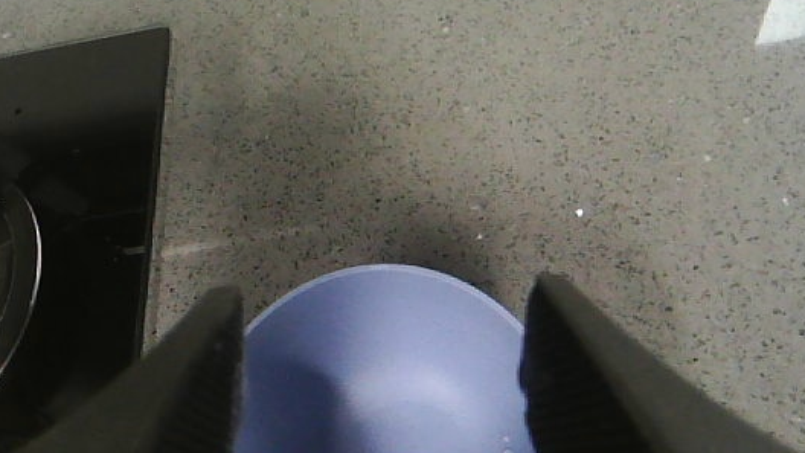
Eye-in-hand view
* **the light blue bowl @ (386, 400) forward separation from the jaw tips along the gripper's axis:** 180mm
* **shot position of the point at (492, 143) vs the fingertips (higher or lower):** higher
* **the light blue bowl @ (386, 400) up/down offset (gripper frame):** 165mm down
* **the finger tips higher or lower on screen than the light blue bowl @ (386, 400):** higher
